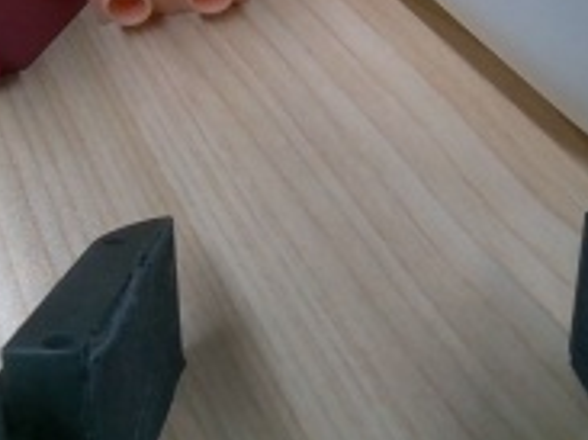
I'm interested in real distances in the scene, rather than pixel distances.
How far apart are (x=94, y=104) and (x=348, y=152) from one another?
0.162 ft

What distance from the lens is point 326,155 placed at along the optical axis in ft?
0.414

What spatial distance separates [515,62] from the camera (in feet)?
0.393

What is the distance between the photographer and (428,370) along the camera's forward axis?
10.5 centimetres

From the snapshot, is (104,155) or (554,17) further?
(104,155)

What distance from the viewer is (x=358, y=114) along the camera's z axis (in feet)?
0.430

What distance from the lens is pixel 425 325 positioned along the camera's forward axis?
0.109 m

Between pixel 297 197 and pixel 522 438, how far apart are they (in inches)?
2.08

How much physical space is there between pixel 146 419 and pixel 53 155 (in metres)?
0.069

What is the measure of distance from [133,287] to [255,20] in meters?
0.087

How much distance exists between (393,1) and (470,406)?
8.6 centimetres

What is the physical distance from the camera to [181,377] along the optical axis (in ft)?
0.350

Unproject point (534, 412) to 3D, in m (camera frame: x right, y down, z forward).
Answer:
(0.035, 0.028, 0.101)

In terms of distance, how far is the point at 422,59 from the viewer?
0.451ft

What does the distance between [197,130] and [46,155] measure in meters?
0.028

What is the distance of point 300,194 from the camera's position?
0.122 m

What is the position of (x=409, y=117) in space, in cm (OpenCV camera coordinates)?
(2.2, -1.9, 13.0)

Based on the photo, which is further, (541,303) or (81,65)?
(81,65)

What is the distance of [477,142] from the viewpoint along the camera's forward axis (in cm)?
12.7

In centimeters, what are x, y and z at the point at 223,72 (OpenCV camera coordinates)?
(-1.4, -2.9, 13.7)

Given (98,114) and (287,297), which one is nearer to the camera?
(287,297)
